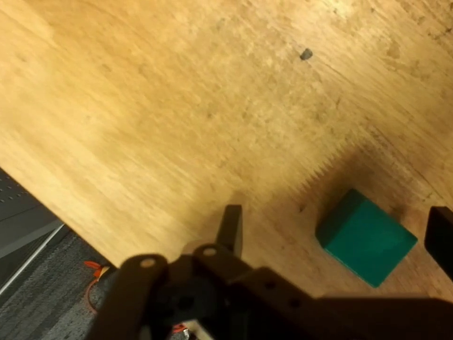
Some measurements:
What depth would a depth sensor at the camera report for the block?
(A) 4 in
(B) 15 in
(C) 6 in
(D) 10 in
C
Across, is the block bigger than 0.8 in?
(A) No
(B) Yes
B
